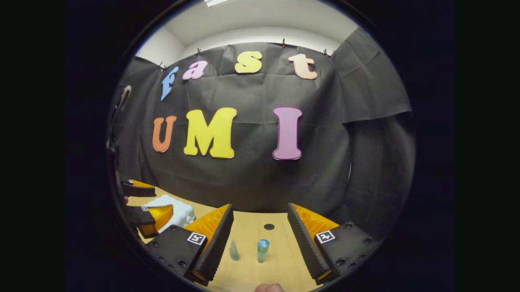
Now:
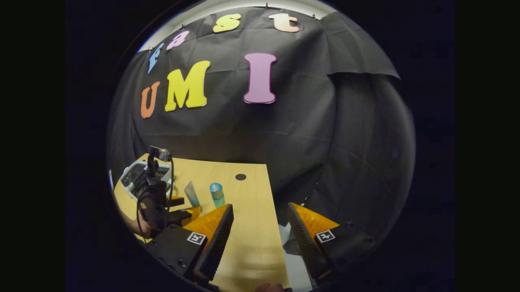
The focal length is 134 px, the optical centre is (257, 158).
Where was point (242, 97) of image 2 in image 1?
[272, 154]
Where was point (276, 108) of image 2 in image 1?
[300, 161]
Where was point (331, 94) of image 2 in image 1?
[346, 142]
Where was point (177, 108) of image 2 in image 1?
[199, 154]
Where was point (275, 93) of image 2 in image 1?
[301, 150]
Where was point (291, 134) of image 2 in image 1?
[314, 185]
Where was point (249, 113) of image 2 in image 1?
[277, 168]
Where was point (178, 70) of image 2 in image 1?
[199, 111]
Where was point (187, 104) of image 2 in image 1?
[212, 153]
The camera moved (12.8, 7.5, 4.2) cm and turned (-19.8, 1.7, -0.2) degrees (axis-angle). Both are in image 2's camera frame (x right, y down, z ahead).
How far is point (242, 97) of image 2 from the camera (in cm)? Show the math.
Match in image 1: (272, 154)
Lens distortion: too large to triangulate
Depth ≈ 63.7 cm
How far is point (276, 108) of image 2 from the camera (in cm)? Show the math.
Match in image 1: (300, 161)
Lens distortion: too large to triangulate
Depth ≈ 67.3 cm
